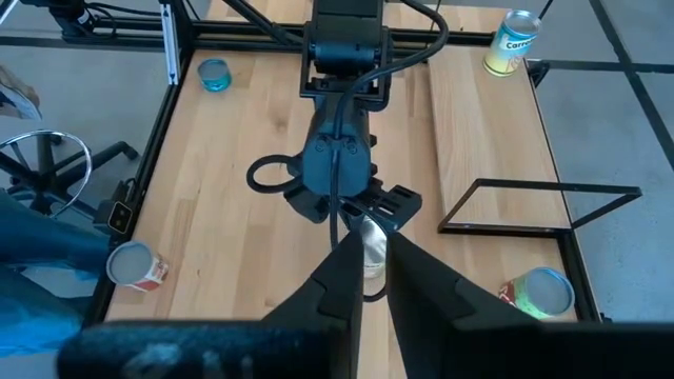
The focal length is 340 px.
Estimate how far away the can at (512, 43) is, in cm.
63.1
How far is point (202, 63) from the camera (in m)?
0.707
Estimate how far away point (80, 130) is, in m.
1.671
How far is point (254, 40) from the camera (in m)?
0.767
